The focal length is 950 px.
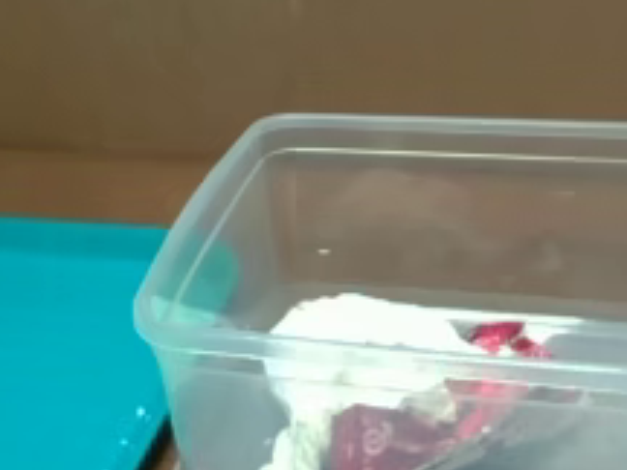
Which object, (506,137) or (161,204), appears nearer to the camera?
(506,137)

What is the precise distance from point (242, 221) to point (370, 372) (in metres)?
0.14

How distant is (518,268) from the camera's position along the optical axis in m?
0.45

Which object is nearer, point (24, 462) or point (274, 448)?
point (274, 448)

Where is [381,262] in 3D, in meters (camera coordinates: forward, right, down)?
(0.461, 0.033, 0.013)

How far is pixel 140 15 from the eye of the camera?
63.0 cm

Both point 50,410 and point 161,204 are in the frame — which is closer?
point 50,410

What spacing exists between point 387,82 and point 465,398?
37.3 cm

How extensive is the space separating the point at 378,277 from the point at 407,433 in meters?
0.18

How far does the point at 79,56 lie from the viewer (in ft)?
2.15

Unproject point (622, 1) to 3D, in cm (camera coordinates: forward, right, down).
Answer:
(55.8, 18.4, -13.9)

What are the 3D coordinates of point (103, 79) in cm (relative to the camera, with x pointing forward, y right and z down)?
(66.1, -15.0, -11.1)

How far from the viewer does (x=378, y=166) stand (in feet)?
1.43

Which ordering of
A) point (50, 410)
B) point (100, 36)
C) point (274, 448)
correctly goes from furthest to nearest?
point (100, 36) > point (50, 410) > point (274, 448)

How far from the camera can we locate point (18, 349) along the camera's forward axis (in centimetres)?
45.6

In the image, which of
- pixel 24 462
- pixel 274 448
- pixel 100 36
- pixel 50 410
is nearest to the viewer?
pixel 274 448

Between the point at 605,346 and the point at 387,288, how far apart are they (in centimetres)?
10.4

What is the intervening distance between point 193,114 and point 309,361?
0.41 meters

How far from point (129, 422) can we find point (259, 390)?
0.434 feet

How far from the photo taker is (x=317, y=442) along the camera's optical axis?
299 millimetres

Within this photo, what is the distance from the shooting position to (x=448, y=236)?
1.472ft

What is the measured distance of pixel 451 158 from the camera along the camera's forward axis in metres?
0.43

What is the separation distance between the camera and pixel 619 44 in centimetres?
57.1
